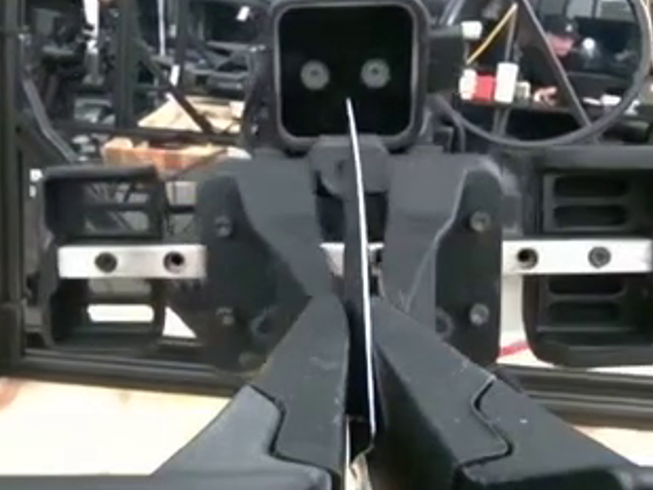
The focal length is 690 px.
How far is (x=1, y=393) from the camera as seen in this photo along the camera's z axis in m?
0.572

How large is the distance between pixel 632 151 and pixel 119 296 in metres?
0.156

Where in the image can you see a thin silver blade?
(360, 262)

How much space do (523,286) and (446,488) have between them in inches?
6.00

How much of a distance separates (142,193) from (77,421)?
40.4 centimetres

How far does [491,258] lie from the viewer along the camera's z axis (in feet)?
0.597

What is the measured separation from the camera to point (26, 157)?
54.8 cm

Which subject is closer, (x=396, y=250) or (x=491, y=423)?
(x=491, y=423)

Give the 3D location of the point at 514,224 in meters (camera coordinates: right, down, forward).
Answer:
(0.054, -0.006, 0.200)

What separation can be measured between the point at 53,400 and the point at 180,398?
10.6 cm

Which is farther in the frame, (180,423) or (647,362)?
(180,423)

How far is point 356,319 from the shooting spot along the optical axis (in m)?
0.098

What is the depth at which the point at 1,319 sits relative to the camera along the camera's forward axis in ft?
1.898

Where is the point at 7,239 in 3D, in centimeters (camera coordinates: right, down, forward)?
(-26.7, -0.5, 56.0)

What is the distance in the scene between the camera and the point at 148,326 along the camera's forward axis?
0.698ft

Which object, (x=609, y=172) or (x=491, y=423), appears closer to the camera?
(x=491, y=423)

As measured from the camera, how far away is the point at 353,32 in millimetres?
207

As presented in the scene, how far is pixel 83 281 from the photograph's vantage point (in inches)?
8.09
